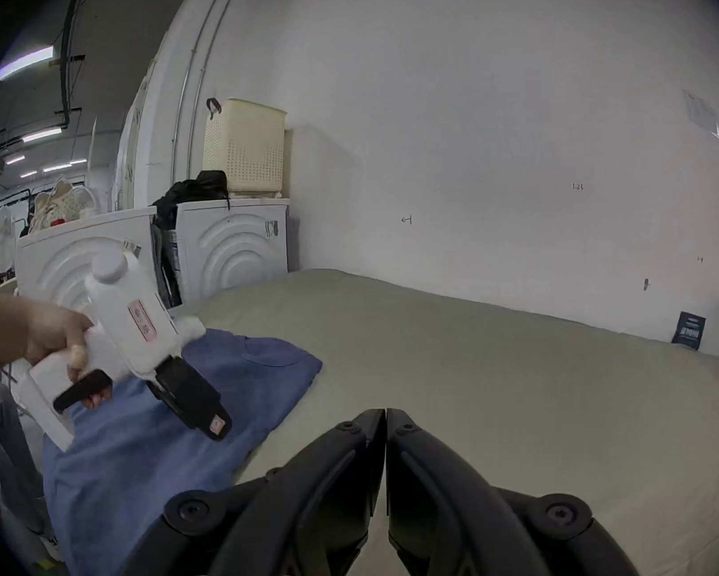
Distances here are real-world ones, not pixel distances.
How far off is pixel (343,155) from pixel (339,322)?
about 841 mm

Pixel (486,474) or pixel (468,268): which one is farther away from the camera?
pixel (468,268)

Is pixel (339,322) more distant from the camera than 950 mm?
no

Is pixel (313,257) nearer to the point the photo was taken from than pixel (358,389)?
no

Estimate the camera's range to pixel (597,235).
about 591 mm

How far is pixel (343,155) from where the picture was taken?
about 1092 mm

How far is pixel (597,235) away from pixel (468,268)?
about 506 mm

